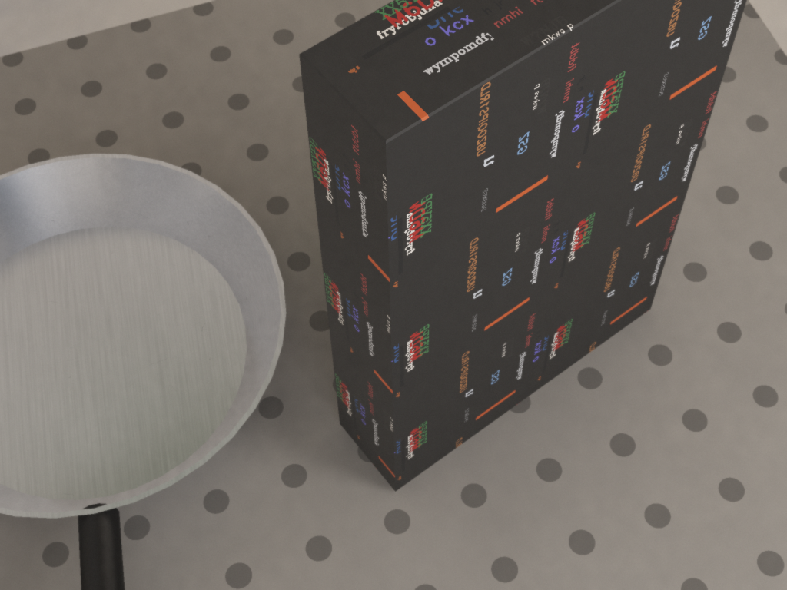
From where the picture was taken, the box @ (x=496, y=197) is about 54.1 cm away.
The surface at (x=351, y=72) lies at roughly 47.1 cm from the camera.
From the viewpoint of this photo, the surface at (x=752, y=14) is 91.1 cm away.
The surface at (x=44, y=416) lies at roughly 74.9 cm from the camera.
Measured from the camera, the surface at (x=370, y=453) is 72.6 cm away.
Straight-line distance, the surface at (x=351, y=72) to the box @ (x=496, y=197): 10.0 cm.
